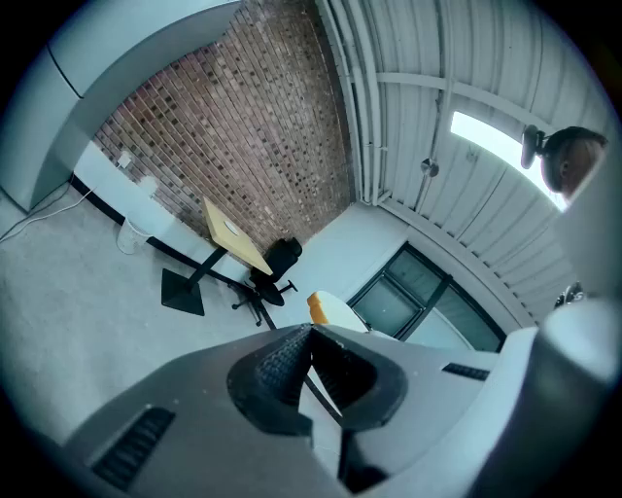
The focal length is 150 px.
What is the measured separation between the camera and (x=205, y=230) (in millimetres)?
1363

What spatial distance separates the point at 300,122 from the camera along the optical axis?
1263mm

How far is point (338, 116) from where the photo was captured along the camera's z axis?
1436 mm

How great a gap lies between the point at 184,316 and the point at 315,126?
2268 mm

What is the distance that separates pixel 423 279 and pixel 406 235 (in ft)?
2.660

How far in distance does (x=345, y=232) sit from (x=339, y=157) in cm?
122.7

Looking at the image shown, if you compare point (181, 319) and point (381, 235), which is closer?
point (181, 319)

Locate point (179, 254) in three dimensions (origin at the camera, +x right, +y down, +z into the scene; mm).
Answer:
(-1377, 49, 1239)

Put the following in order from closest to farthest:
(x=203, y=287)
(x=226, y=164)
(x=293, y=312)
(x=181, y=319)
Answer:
(x=181, y=319) < (x=226, y=164) < (x=203, y=287) < (x=293, y=312)

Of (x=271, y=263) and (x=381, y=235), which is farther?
(x=381, y=235)

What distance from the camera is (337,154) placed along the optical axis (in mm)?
1814

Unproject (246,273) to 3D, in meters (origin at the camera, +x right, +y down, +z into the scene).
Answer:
(-0.966, 0.364, 2.091)

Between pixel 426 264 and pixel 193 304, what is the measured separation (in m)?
3.268

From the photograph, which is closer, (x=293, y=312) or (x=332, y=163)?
(x=332, y=163)

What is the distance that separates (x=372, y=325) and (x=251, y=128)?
2898 mm

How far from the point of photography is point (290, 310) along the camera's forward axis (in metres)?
2.154

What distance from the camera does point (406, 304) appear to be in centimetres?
201.6

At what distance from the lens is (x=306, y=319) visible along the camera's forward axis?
6.638 feet

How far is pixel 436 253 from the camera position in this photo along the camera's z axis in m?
1.939

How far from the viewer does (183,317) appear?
0.891 meters

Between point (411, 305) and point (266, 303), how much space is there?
2.345 meters

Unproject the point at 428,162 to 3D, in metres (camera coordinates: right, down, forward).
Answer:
(1.179, -0.873, 1.114)

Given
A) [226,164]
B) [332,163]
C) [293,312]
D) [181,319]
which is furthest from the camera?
[293,312]
